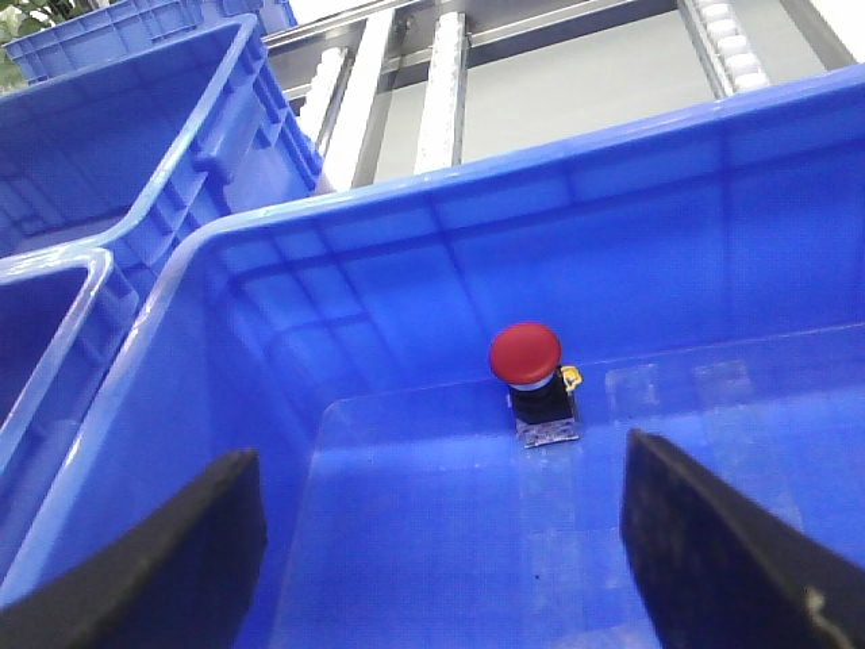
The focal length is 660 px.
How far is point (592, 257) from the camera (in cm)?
35.8
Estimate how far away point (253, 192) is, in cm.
55.5
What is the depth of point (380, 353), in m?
0.430
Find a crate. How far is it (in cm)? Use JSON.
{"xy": [685, 244], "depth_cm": 34.9}
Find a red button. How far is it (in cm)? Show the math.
Location: (527, 350)
Opposite edges: (489, 354), (561, 354)
Apparent size = 561 - 489 = 72 px
Real size ≈ 3.7 cm
Depth = focal length * real size / apparent size = 660 * 3.7 / 72 = 33.9 cm
